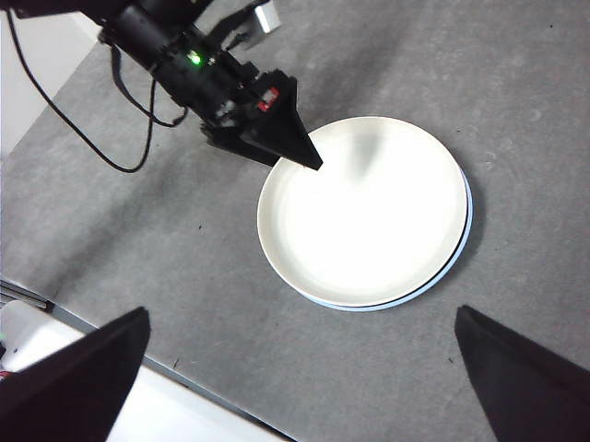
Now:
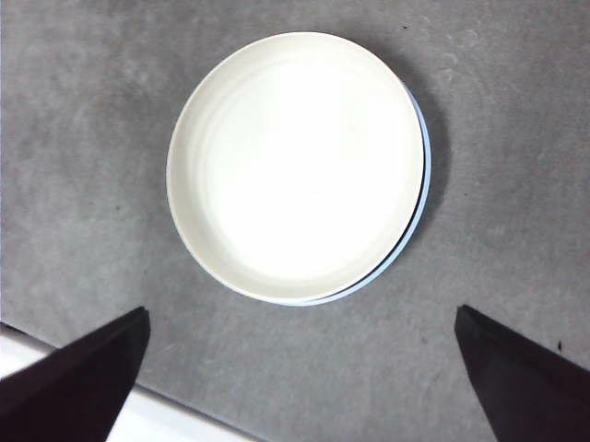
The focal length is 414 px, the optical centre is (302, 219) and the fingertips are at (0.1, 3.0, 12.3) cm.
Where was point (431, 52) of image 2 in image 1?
[477, 149]
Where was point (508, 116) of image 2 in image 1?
[532, 199]
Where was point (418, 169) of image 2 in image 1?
[460, 225]
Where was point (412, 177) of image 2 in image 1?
[453, 230]
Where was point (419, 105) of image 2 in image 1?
[468, 180]
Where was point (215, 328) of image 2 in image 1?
[264, 331]
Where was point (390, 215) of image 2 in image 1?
[432, 254]
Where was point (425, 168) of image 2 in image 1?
[466, 224]
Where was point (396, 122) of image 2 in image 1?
[447, 189]
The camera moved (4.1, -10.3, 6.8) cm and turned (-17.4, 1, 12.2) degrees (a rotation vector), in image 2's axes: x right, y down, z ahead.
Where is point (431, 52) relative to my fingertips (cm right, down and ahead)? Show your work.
Match in image 1: (477, 149)
Lens distortion: small
With the camera's turn undone = (477, 149) rotated by (17.4, -1, -12.2) degrees = (454, -31)
Shift in y = -31 - 52 = -83 px
Pixels from centre = -31 - 219 = -250 px
Depth = (focal length * move down - pixels from centre * move ahead) / shift = (414 * (-10.3) - (-250) * 6.8) / (-83) = (-4264.2 - (-1700)) / (-83) = -2564.2 / (-83) = 30.9 cm
Right of the camera = (x - centre x) * depth / focal length = (431 - 302) * 30.9 / 414 = 9.6 cm
Down from the camera = (y - centre y) * depth / focal length = (52 - 219) * 30.9 / 414 = -12.5 cm
From the fingertips = (right, down, depth) - fingertips = (9.6, -12.5, 30.9) - (0.1, 3.0, 12.3) = (9.5, -15.5, 18.6) cm
If I closed now, would that point be between the fingertips? no
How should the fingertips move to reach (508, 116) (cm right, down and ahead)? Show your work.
Match in image 1: (532, 199)
Lens distortion: small
With the camera's turn undone = (532, 199) rotated by (17.4, -1, -12.2) degrees = (517, 16)
Shift in y = 16 - 116 = -100 px
Pixels from centre = 16 - 219 = -203 px
Depth = (focal length * move down - pixels from centre * move ahead) / shift = (414 * (-10.3) - (-203) * 6.8) / (-100) = (-4264.2 - (-1380.4)) / (-100) = -2883.8 / (-100) = 28.8 cm
Right of the camera = (x - centre x) * depth / focal length = (508 - 302) * 28.8 / 414 = 14.3 cm
Down from the camera = (y - centre y) * depth / focal length = (116 - 219) * 28.8 / 414 = -7.2 cm
From the fingertips = (right, down, depth) - fingertips = (14.3, -7.2, 28.8) - (0.1, 3.0, 12.3) = (14.2, -10.2, 16.5) cm
If I closed now, would that point be between the fingertips? no
